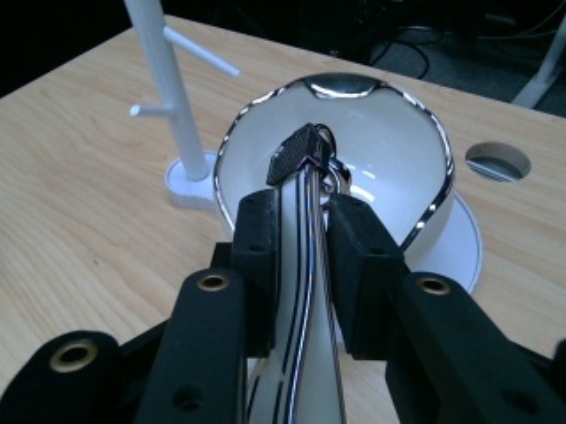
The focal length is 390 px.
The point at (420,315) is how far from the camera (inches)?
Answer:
2.6
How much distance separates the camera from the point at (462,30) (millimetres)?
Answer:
1694
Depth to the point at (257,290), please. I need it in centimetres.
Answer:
8.0
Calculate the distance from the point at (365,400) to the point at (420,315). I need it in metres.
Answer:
0.175
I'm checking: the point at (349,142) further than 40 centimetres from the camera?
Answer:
No
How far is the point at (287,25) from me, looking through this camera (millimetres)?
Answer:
1532
